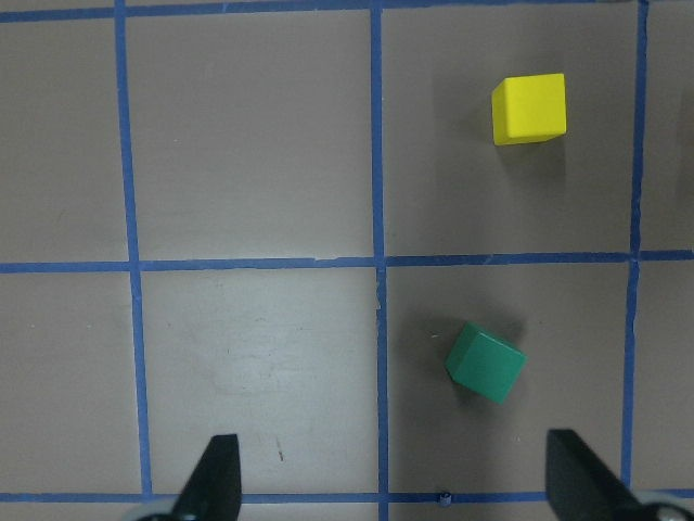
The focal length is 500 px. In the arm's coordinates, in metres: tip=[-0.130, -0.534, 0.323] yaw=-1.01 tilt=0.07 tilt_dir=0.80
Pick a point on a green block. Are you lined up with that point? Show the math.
Green block: at (484, 363)
Going straight down, the gripper lands at: (371, 307)
Offset right in the picture ≈ 0.095 m
Offset up in the picture ≈ -0.044 m
Picture right, in the arm's axes = (cos(yaw), sin(yaw)) = (cos(-1.01), sin(-1.01)) = (0.532, -0.847)
Picture up, in the arm's axes = (-sin(yaw), cos(yaw)) = (0.847, 0.532)
Move = offset right · picture right + offset up · picture up = 0.095 · (0.532, -0.847) + (-0.044) · (0.847, 0.532) = (0.013, -0.104) m
New position = tip + move = (-0.130, -0.534) + (0.013, -0.104) = (-0.117, -0.638) m
Distance to move = √(0.013² + (-0.104)²) = 0.105 m
Lined up (within 0.02 m)? 0.105 ≥ 0.02, so no
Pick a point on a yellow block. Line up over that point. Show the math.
Yellow block: at (529, 109)
Going straight down, the gripper lands at: (371, 307)
Offset right in the picture ≈ 0.133 m
Offset up in the picture ≈ 0.169 m
Picture right, in the arm's axes = (cos(yaw), sin(yaw)) = (cos(-1.01), sin(-1.01)) = (0.532, -0.847)
Picture up, in the arm's axes = (-sin(yaw), cos(yaw)) = (0.847, 0.532)
Move = offset right · picture right + offset up · picture up = 0.133 · (0.532, -0.847) + 0.169 · (0.847, 0.532) = (0.214, -0.023) m
New position = tip + move = (-0.130, -0.534) + (0.214, -0.023) = (0.084, -0.557) m
Distance to move = √(0.214² + (-0.023)²) = 0.215 m
Lined up to begin with (within 0.02 m)? 0.215 ≥ 0.02, so no
